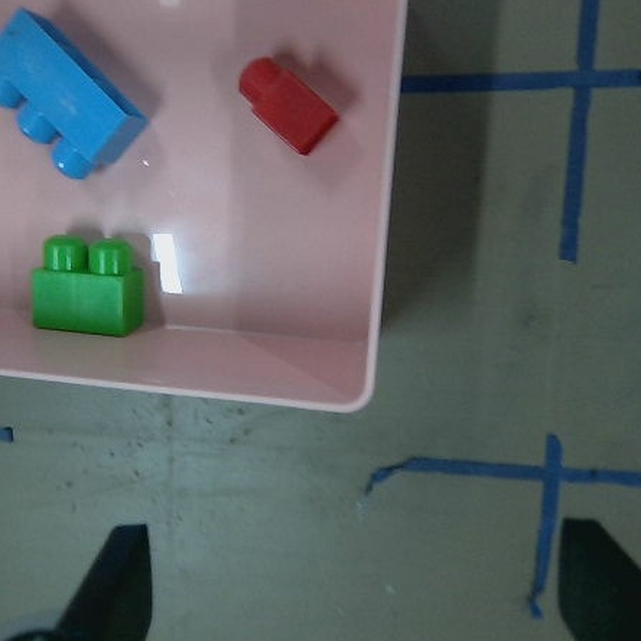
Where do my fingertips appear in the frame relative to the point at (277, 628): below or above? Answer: Above.
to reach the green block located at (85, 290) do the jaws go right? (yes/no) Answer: No.
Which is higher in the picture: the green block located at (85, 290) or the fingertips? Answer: The green block located at (85, 290).
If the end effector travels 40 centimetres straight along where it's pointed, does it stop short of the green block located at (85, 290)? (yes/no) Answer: No.
